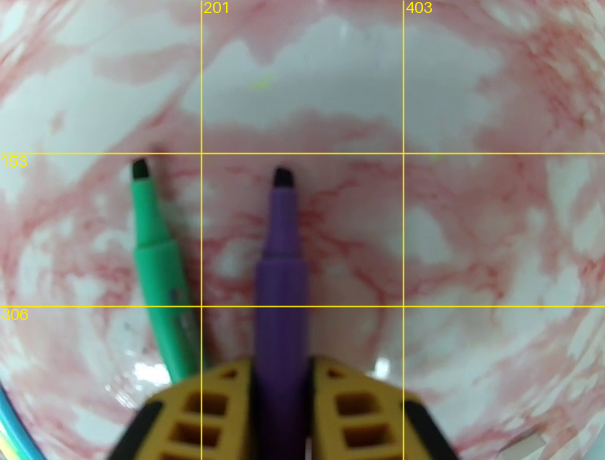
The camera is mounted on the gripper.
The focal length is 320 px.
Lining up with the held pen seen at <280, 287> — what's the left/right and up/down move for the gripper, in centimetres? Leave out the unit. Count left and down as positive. [0.4, -3.4]
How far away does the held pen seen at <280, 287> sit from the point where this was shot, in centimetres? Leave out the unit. 7.8
